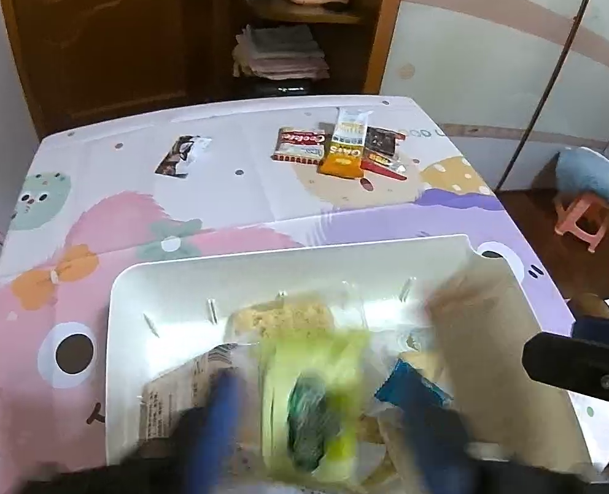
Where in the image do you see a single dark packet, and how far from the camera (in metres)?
[181, 152], 0.479 metres

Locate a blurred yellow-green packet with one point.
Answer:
[309, 407]

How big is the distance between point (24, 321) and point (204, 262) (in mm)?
225

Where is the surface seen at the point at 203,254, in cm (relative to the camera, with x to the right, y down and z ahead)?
(-10.3, 0.7, 37.6)

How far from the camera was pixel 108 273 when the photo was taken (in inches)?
13.68

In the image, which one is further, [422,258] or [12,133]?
[12,133]

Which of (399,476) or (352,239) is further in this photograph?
(352,239)

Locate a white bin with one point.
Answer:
[131,296]

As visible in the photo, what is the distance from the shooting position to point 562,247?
1416mm

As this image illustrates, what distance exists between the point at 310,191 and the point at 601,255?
1.74m

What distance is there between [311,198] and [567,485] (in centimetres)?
40.1

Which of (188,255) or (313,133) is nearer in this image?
(188,255)

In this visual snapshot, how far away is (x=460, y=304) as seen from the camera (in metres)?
0.34

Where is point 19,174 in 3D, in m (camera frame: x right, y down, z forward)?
(-1.135, -0.321, 1.173)

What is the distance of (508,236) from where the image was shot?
0.43 m

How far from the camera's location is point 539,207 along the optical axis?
157.6 cm

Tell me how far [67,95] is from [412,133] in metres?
1.48

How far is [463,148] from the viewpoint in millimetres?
1314

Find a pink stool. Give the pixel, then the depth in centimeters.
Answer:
(583, 220), 143.8 centimeters

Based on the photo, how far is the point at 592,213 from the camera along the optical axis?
54.23 inches

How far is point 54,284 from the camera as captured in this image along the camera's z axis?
0.33m
